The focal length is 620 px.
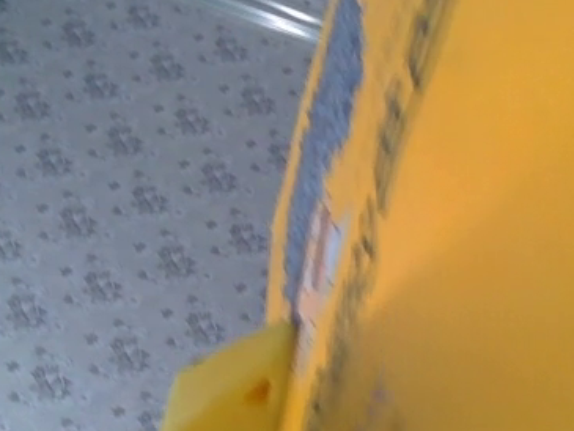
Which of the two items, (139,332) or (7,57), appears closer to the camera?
(139,332)

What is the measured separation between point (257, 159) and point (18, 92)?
319mm

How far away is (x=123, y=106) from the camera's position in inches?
31.92

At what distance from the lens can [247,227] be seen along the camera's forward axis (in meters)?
0.747

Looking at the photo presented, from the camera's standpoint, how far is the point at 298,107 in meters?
0.800

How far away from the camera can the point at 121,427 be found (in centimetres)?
67.6

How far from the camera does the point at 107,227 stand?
0.756 m

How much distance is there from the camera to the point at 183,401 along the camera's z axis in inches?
5.31

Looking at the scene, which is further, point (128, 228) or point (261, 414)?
point (128, 228)

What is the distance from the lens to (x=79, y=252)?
2.451 ft

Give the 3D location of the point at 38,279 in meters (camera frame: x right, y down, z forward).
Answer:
(-0.283, 0.073, 0.738)

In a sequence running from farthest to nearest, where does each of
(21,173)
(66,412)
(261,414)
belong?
(21,173) → (66,412) → (261,414)

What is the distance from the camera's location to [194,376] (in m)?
0.144

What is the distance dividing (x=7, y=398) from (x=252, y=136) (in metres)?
0.406

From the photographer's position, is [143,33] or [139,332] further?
[143,33]

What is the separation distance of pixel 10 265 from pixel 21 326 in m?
0.075

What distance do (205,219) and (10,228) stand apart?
22.7 centimetres

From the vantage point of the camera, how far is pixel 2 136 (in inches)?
31.63

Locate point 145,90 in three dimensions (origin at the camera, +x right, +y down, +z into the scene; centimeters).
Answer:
(-17.9, -16.0, 81.8)

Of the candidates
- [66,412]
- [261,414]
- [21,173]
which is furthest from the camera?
[21,173]

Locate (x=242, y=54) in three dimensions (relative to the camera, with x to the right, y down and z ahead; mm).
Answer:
(-56, -214, 831)

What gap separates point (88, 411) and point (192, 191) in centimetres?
27.3

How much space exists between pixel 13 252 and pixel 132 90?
24.6 centimetres
